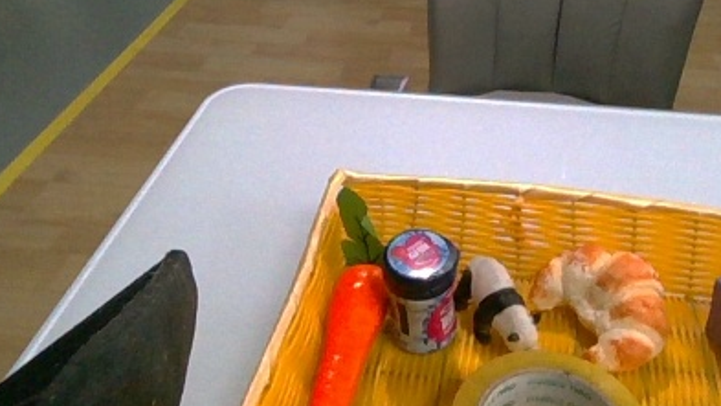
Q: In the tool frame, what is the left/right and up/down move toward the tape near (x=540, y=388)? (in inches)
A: right: 2.6 in and down: 11.2 in
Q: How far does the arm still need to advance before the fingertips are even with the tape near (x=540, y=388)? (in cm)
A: 22.3 cm
